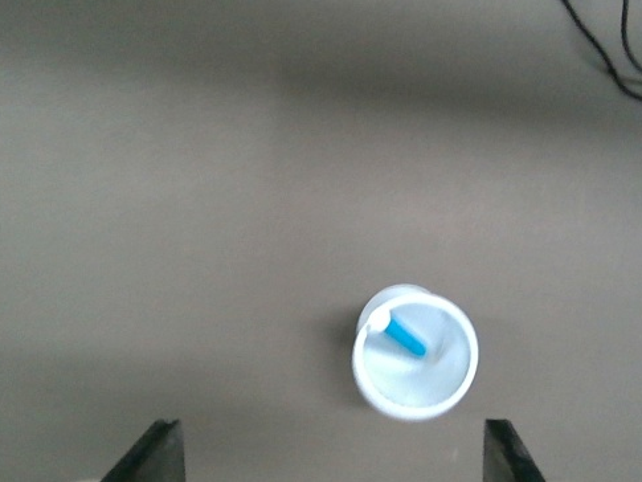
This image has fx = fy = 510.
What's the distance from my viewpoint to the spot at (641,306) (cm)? 45.7 centimetres
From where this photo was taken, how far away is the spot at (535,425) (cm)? 45.8 centimetres
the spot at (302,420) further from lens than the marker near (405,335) Yes
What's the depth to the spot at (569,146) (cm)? 45.9 centimetres
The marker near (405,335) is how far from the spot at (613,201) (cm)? 24.7 centimetres
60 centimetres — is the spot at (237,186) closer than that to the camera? Yes
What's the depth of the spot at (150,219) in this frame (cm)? 46.5 centimetres
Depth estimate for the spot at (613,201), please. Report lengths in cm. 45.8 centimetres
